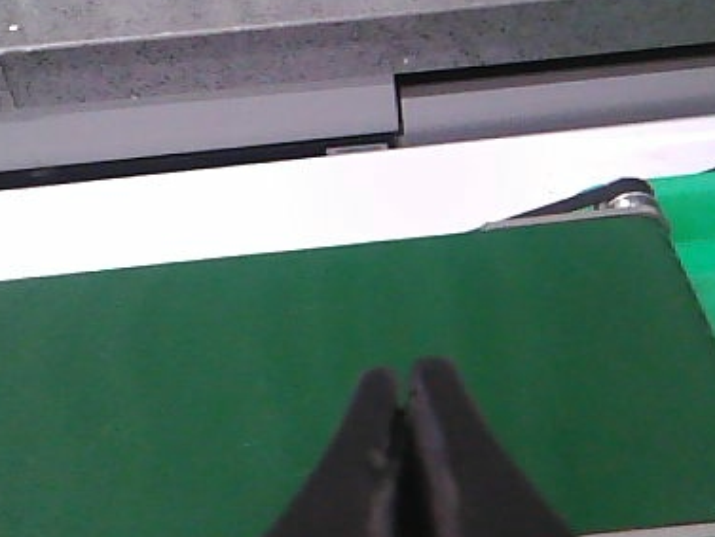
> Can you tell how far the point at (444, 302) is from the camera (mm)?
About 371 mm.
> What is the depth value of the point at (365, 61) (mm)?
About 528 mm.
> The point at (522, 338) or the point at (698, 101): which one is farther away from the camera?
The point at (698, 101).
